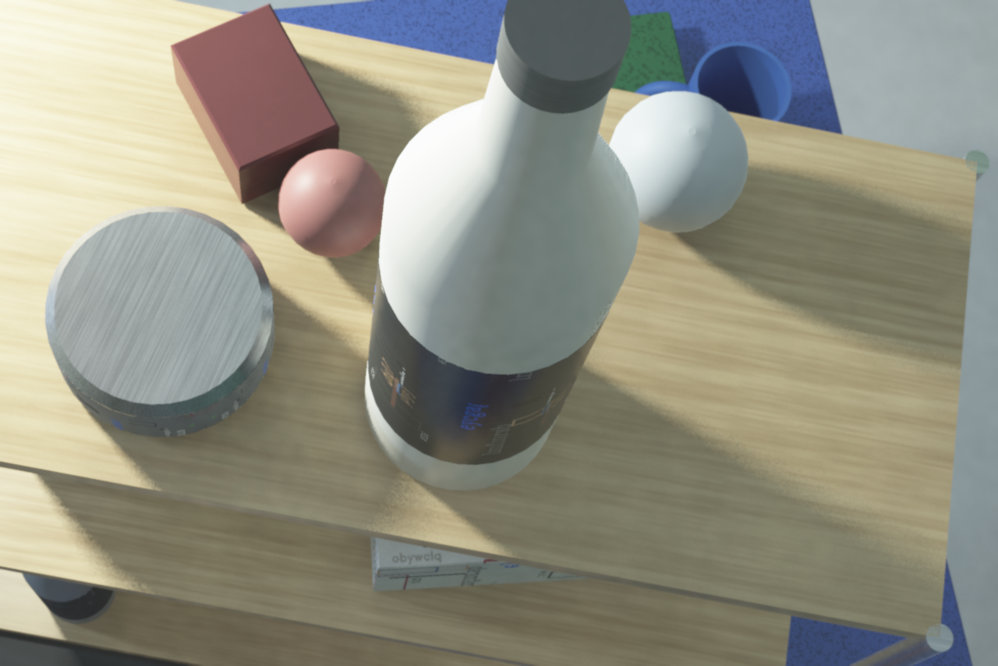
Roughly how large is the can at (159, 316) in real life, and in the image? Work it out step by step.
Real size ≈ 8.8 cm
Edges: (153, 207), (166, 436)
Apparent size = √((166 − 153)² + (436 − 207)²) = 229 px
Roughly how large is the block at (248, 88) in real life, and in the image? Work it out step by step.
Real size ≈ 6.4 cm
Edges: (215, 26), (291, 167)
Apparent size = √((291 − 215)² + (167 − 26)²) = 160 px
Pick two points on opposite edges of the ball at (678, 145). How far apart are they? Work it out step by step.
Real size ≈ 5.5 cm
Edges: (658, 94), (709, 223)
Apparent size = √((709 − 658)² + (223 − 94)²) = 139 px
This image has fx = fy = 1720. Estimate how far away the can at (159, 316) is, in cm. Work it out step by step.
Depth = focal length × real size ÷ apparent size = 1720 × 8.8 ÷ 229 = 66.1 cm
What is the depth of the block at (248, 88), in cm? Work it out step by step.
Depth = focal length × real size ÷ apparent size = 1720 × 6.4 ÷ 160 = 68.8 cm
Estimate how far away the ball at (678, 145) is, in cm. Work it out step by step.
Depth = focal length × real size ÷ apparent size = 1720 × 5.5 ÷ 139 = 68.1 cm
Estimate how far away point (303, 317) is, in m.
0.687
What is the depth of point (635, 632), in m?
0.903
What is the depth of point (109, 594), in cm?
109.6
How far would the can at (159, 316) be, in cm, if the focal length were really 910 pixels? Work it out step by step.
Depth = focal length × real size ÷ apparent size = 910 × 8.8 ÷ 229 = 35.0 cm
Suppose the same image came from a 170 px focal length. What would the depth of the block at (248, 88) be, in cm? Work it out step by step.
Depth = focal length × real size ÷ apparent size = 170 × 6.4 ÷ 160 = 6.8 cm
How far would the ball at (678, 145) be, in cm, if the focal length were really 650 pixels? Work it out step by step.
Depth = focal length × real size ÷ apparent size = 650 × 5.5 ÷ 139 = 25.7 cm
